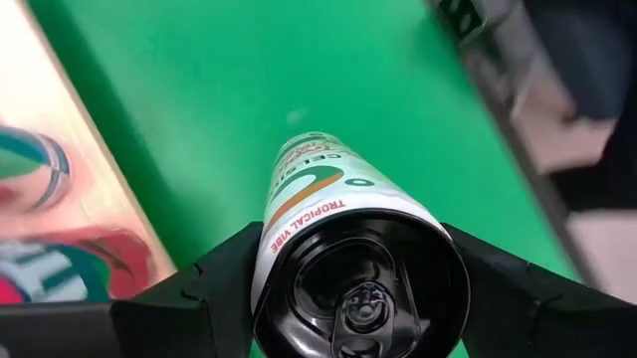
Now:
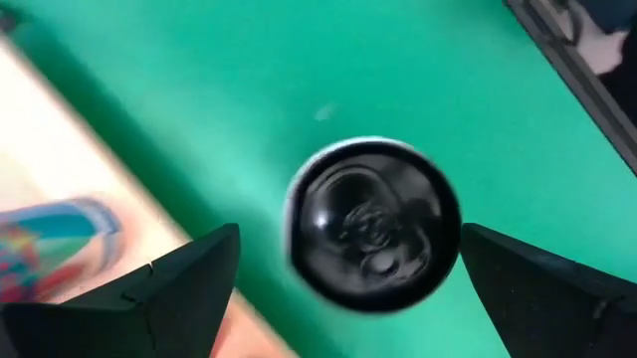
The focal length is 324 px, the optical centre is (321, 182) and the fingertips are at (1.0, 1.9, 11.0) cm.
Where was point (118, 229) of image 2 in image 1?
[67, 170]
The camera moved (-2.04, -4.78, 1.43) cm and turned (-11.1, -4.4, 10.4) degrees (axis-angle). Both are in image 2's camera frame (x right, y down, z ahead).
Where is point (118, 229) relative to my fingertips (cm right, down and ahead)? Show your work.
In image 1: (67, 170)
Lens distortion: small
With the camera's turn undone = (67, 170) rotated by (11.1, 4.4, -10.4) degrees = (99, 151)
Shift in y = 151 − 229 = -78 px
Pixels from centre = 151 − 182 = -31 px
Depth = (focal length × move down − pixels from centre × move ahead) ÷ shift = (324 × (-4.78) − (-31) × 1.43) ÷ (-78) = (-1548.72 − (-44.33)) ÷ (-78) = -1504.39 ÷ (-78) = 19.3 cm
Right of the camera ≈ -12.2 cm
Down from the camera ≈ 2.9 cm
From the fingertips = (right, down, depth) − fingertips = (-12.2, 2.9, 19.3) − (1.0, 1.9, 11.0) = (-13.2, 1.0, 8.3) cm
Between the fingers? no
